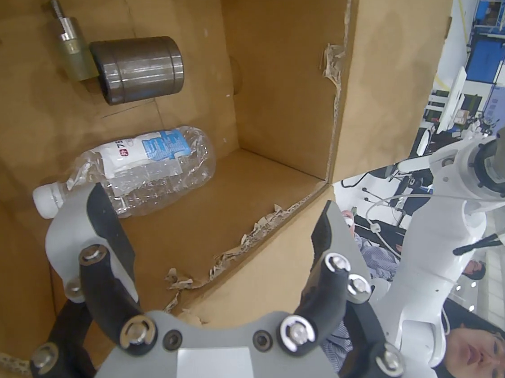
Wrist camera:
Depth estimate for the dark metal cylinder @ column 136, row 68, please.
17.6 cm.
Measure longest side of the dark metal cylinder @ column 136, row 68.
Maybe 7.3 cm.
